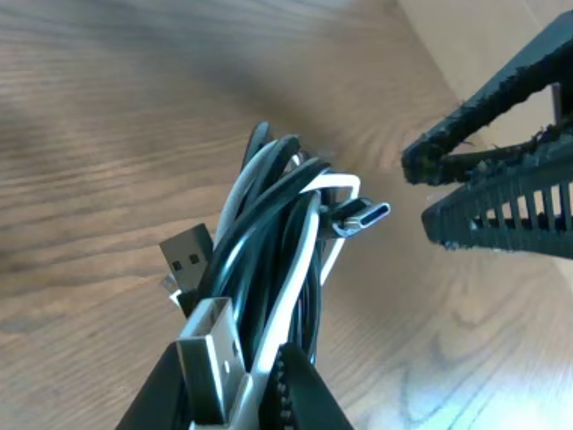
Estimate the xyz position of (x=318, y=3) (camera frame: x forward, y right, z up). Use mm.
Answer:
(689, 44, 298)

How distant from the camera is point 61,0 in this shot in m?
0.371

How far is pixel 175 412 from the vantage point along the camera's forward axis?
0.226 ft

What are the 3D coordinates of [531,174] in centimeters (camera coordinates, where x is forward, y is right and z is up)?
(15.4, 7.3, 1.2)

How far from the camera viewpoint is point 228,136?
0.445m

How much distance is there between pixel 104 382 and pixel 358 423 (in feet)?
0.730

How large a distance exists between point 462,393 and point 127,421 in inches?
21.19

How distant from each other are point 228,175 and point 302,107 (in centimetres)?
16.8

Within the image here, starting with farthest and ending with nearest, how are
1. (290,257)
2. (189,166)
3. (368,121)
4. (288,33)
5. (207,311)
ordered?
1. (368,121)
2. (288,33)
3. (189,166)
4. (290,257)
5. (207,311)

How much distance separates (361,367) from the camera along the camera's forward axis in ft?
1.455

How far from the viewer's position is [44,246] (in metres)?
0.287

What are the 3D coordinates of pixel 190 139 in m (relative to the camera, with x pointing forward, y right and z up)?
(0.410, -0.082, 0.064)

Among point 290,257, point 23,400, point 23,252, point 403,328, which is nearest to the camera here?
point 290,257

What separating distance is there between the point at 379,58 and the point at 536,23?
27.8cm

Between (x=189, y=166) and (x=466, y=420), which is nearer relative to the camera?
(x=189, y=166)

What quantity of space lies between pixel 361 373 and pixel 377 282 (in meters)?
0.104

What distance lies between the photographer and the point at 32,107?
317mm

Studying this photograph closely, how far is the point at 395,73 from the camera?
30.35 inches

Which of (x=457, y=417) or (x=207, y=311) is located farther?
(x=457, y=417)

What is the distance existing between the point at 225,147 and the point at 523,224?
0.997 feet

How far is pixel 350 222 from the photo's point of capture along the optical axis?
116 mm

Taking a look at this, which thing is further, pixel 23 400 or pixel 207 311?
pixel 23 400

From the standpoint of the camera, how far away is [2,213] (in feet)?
0.909
